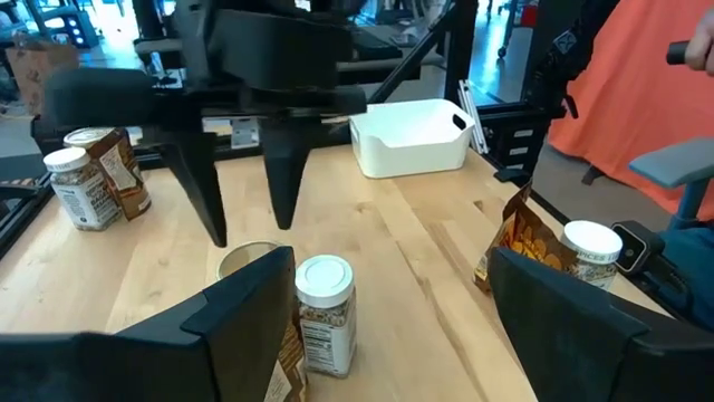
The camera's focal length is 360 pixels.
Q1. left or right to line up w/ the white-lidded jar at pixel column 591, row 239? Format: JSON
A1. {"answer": "right"}

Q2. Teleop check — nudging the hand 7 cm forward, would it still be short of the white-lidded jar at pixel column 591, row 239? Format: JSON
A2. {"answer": true}

